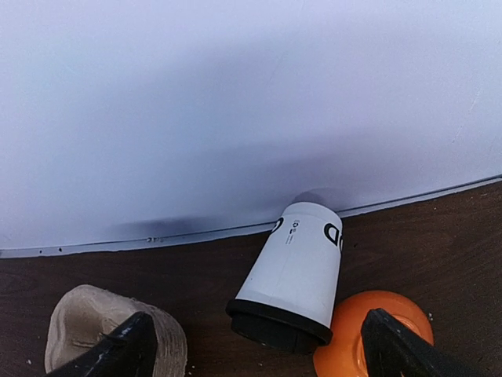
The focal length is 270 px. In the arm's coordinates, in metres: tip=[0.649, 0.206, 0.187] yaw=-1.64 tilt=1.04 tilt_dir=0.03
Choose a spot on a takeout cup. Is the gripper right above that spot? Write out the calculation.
Takeout cup: at (294, 271)
Where the gripper would land: (279, 340)
Offset right in the picture: about 0.013 m
Offset up in the picture: about 0.050 m
Picture right, in the arm's axes = (cos(yaw), sin(yaw)) = (cos(-1.64), sin(-1.64)) = (-0.069, -0.998)
Picture up, in the arm's axes = (-sin(yaw), cos(yaw)) = (0.998, -0.069)
Move = offset right * picture right + offset up * picture up = 0.013 * (-0.069, -0.998) + 0.050 * (0.998, -0.069) = (0.049, -0.016) m
New position = tip + move = (0.649, 0.206) + (0.049, -0.016) = (0.698, 0.190) m
Length of the move = sqrt(0.049^2 + (-0.016)^2) = 0.052 m
Lined up (within 0.02 m)? 0.052 >= 0.02, so no
